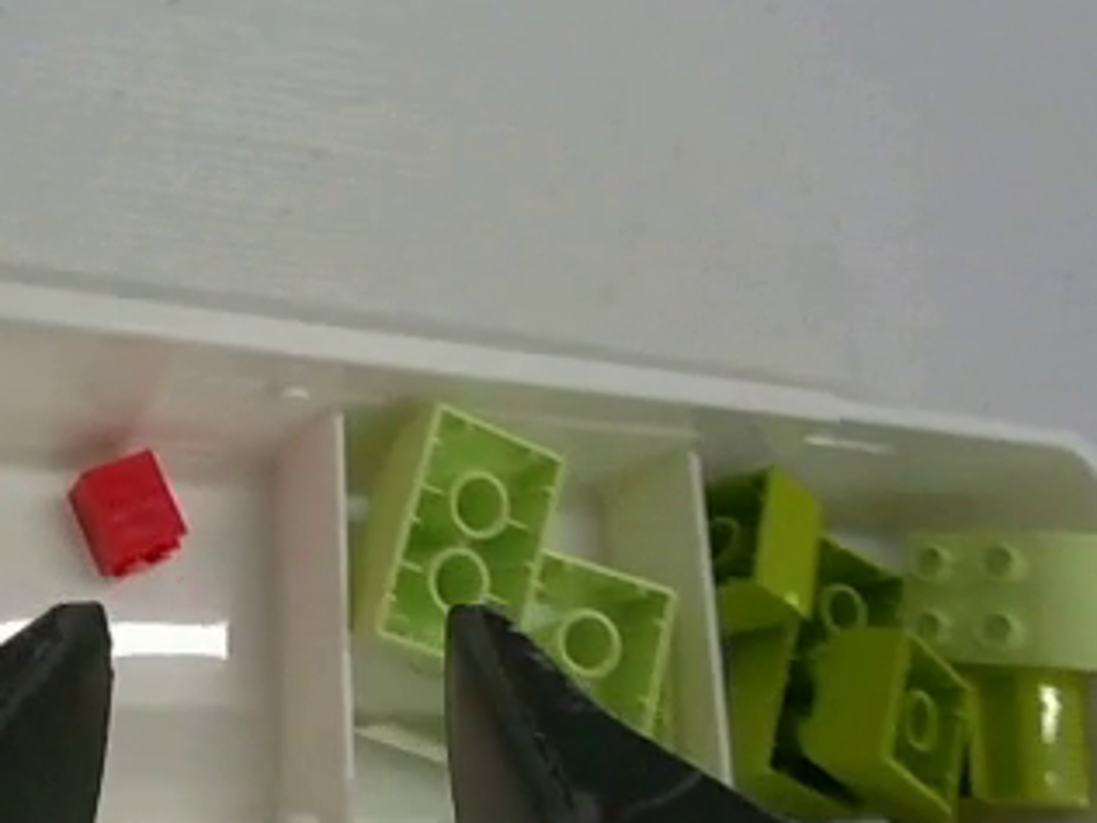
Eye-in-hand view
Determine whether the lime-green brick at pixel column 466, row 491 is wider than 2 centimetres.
yes

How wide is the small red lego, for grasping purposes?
roughly 1.9 centimetres

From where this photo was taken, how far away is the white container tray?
roughly 28.6 centimetres

